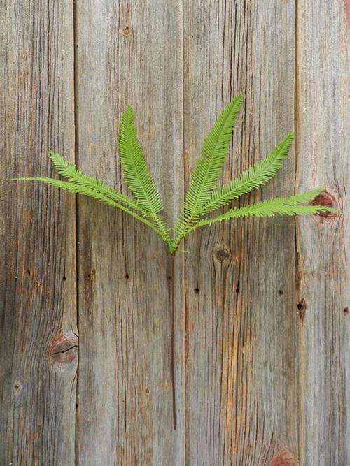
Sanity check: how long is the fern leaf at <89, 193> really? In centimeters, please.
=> That's around 24 cm.
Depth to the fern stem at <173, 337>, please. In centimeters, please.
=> The depth is 112 cm.
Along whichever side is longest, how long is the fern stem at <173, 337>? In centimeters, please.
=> Roughly 29 cm.
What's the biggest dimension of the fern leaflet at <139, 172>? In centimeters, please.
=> Around 22 cm long.
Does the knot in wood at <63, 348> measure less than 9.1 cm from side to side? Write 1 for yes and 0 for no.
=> 1
